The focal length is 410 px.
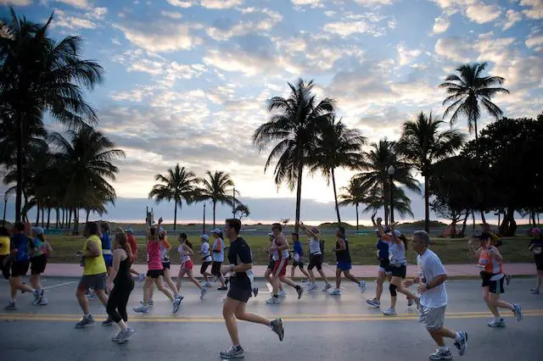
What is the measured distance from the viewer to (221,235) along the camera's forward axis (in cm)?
1149

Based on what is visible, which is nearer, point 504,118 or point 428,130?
point 428,130

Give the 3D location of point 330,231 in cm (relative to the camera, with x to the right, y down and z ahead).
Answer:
(788, 686, 5541)

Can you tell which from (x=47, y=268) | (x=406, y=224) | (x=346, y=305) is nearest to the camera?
(x=346, y=305)

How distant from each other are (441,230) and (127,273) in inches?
2405

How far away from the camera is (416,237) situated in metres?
5.78

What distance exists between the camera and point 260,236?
4341cm

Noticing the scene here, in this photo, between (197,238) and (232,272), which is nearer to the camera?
(232,272)

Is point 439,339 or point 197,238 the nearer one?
point 439,339

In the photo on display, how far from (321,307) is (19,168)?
1764 centimetres

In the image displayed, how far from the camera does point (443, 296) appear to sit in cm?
552

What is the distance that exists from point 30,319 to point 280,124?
77.3ft

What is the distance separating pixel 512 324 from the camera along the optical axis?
7664 mm

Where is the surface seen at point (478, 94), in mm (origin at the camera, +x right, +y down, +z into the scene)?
(19317, -8052, 38781)

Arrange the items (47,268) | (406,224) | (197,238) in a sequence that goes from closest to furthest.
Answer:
(47,268) → (197,238) → (406,224)

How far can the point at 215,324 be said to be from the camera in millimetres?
7488

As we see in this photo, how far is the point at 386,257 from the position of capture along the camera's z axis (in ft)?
32.2

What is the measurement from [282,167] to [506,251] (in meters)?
15.1

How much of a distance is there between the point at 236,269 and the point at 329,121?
2561 cm

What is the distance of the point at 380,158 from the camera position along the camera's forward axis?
43.3 m

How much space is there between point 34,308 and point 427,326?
7961 mm

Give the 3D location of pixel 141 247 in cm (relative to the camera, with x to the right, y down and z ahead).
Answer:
(-795, 406, 2531)

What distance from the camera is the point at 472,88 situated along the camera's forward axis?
129 feet
